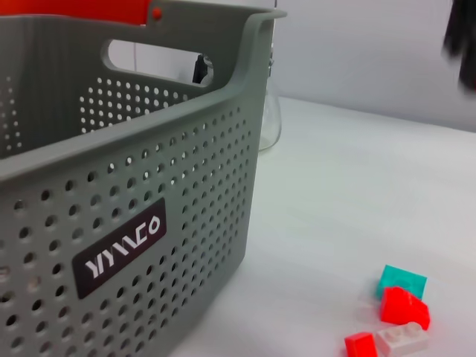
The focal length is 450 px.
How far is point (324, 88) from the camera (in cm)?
85.4
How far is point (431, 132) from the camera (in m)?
0.72
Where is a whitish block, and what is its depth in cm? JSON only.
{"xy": [407, 338], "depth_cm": 29.4}
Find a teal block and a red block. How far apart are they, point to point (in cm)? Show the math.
Teal block: at (394, 277), depth ≈ 34.8 cm
Red block: at (359, 343), depth ≈ 28.2 cm
Difference across the image ≈ 5.3 cm
Depth difference = 34.8 - 28.2 = 6.6 cm
Straight-line distance = √(difference across the image² + depth difference²) = √(5.3² + 6.6²) = 8.5 cm
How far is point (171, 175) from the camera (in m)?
0.22
